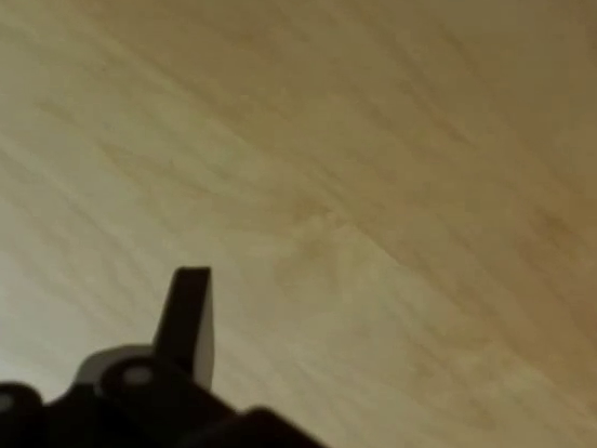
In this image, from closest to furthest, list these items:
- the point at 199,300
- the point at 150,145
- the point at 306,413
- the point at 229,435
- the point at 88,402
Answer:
the point at 229,435
the point at 88,402
the point at 199,300
the point at 150,145
the point at 306,413

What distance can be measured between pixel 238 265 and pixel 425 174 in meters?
0.107

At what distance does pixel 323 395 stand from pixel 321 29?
0.204m

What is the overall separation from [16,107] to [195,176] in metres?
0.089

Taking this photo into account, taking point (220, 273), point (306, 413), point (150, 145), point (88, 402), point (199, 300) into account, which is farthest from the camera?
point (306, 413)

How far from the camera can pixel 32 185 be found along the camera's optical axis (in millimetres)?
378

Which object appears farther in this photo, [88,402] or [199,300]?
[199,300]

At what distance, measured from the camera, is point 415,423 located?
1.530 ft

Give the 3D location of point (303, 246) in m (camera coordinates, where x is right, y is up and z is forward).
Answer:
(0.002, -0.011, 0.412)

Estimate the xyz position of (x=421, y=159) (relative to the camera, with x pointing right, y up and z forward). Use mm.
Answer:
(62, 33, 402)

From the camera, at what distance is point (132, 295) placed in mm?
408

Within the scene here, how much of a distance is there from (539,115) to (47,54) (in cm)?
24.1

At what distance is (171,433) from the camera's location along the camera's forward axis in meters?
0.102

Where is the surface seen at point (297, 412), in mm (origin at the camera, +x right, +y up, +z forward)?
(-1, -107, 453)

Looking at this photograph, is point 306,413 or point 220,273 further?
point 306,413

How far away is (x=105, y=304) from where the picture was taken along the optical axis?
16.05 inches

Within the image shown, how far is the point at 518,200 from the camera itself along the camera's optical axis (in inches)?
16.51

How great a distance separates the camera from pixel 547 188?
419mm

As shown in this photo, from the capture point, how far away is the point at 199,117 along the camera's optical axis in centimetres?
37.7

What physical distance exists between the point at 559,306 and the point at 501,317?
3.4 cm

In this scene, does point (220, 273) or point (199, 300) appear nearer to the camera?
point (199, 300)

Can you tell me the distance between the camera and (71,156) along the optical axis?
375mm

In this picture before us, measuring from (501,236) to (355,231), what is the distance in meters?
0.080
